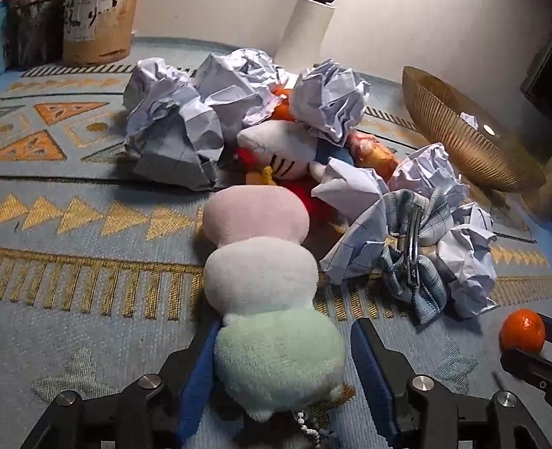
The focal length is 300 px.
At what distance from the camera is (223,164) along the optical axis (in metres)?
0.206

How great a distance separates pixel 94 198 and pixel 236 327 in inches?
4.78

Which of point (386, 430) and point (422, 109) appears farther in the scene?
point (422, 109)

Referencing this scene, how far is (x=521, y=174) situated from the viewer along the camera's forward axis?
0.852 feet

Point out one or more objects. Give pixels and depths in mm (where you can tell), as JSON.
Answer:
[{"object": "plush toy", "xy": [261, 272], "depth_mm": 114}, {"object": "white cat-faced toy", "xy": [282, 152], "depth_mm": 178}, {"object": "round pen pot", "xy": [100, 17]}, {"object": "patterned mat", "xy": [44, 312], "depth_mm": 104}]

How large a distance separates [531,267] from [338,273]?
298mm

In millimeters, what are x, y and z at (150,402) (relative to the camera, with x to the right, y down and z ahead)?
(-34, 46, 64)

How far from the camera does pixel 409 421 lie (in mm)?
60

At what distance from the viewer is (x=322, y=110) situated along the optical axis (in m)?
0.169

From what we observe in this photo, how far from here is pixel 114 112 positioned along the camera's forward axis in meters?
0.220

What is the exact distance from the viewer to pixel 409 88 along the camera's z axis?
33.2 cm

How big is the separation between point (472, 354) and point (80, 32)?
485 mm

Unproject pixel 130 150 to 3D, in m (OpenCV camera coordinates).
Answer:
(-0.084, -0.044, 0.156)

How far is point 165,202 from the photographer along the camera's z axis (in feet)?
0.555

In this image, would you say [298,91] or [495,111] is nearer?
[298,91]

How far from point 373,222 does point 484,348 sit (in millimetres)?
133

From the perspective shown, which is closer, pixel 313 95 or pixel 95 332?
pixel 95 332

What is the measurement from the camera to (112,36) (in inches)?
10.54
